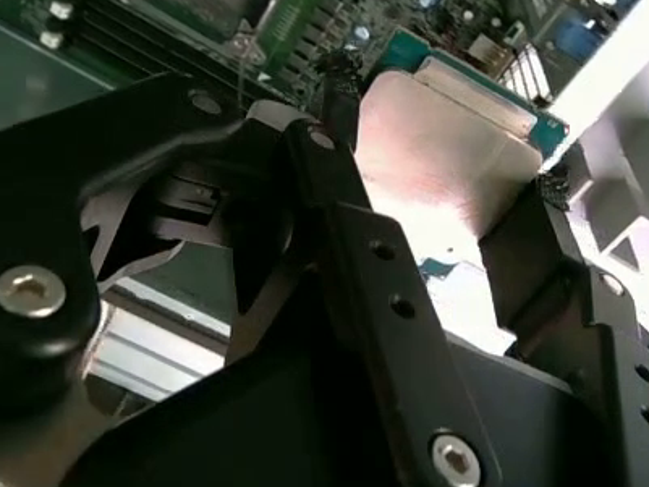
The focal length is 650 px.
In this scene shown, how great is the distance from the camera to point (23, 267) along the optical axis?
0.225 feet

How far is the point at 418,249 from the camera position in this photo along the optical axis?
0.154 meters

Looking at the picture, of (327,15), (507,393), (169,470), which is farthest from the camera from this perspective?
(327,15)

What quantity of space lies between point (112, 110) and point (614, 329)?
8.3cm

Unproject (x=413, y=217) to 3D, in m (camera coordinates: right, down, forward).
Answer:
(0.021, -0.006, 0.148)

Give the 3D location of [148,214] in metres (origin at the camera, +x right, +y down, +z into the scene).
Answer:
(-0.027, -0.005, 0.103)

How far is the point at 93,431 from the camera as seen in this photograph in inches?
2.66

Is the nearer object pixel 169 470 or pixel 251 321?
pixel 169 470

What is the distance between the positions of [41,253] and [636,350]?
82mm

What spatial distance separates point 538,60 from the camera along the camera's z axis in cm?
28.8

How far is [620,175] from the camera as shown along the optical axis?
404mm

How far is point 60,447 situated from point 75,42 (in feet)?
1.220

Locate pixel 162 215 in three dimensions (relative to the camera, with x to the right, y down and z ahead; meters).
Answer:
(-0.025, -0.005, 0.105)

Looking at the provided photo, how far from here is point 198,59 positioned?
0.386 m

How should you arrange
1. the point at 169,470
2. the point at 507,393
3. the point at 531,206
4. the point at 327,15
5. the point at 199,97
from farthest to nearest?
the point at 327,15, the point at 531,206, the point at 199,97, the point at 507,393, the point at 169,470

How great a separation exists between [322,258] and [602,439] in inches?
1.66

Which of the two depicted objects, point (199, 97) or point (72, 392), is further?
point (199, 97)

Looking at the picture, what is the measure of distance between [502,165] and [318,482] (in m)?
0.092

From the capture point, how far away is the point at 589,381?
90 mm

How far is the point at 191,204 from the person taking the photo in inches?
4.16

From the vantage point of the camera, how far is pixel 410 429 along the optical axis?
6.4 centimetres

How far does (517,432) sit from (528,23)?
225 millimetres
